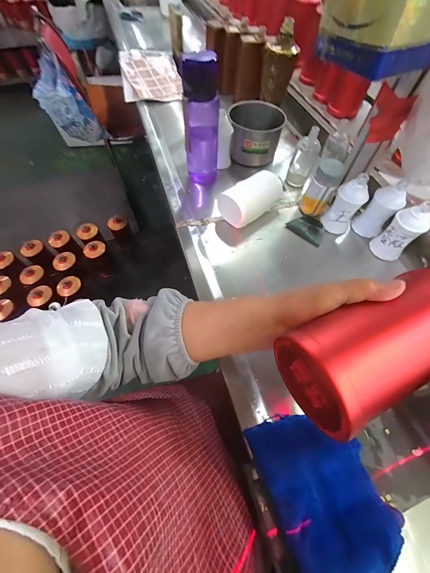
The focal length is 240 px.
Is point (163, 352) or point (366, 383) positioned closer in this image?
point (366, 383)

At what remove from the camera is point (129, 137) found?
3.862 ft

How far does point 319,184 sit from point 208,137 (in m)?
0.248

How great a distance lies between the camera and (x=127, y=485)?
16.7 centimetres

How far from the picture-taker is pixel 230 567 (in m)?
0.221

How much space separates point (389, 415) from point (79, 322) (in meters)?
0.420

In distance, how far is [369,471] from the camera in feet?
0.984

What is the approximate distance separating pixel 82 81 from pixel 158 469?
1.784m

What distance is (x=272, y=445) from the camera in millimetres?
294

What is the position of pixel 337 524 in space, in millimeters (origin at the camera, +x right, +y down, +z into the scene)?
(126, 247, 247)

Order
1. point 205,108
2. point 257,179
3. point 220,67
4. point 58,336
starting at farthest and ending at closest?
1. point 220,67
2. point 257,179
3. point 205,108
4. point 58,336

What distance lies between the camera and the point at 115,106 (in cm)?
112.9

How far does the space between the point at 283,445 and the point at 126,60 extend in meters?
1.156

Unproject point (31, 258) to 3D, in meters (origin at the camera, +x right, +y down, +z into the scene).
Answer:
(-0.770, -0.118, 1.003)

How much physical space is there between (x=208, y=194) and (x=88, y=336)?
1.593ft

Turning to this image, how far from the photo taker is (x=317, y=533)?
0.243 metres

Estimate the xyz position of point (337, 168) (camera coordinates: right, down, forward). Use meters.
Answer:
(0.233, -0.226, 0.455)

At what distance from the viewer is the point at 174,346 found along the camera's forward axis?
27.1 cm

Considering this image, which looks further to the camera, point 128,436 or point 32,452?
point 128,436

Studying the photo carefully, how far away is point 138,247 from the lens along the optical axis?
1.246 metres

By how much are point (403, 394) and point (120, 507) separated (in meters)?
0.219

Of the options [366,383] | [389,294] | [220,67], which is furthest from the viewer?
[220,67]

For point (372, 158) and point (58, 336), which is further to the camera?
point (372, 158)
